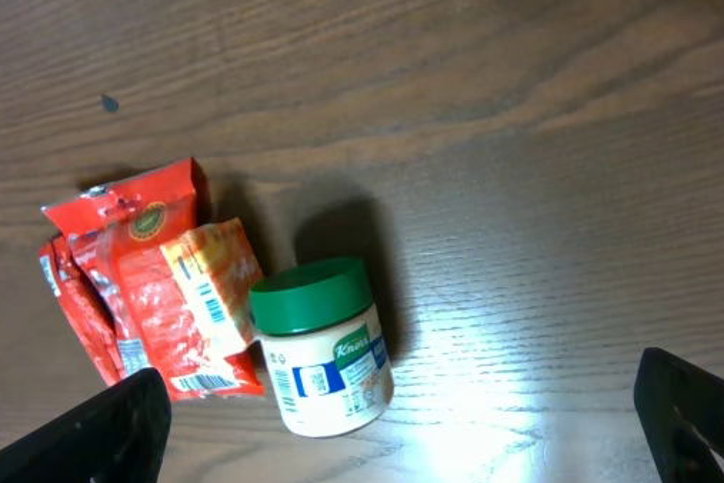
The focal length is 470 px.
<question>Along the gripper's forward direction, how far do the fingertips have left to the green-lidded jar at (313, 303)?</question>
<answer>124 millimeters.</answer>
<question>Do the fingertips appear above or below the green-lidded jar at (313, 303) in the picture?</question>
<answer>Below.</answer>
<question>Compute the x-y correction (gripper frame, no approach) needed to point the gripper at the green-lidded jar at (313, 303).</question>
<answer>Left: 39 millimeters; down: 59 millimeters.</answer>
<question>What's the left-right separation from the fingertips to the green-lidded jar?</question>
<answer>Left: 39 millimeters.</answer>
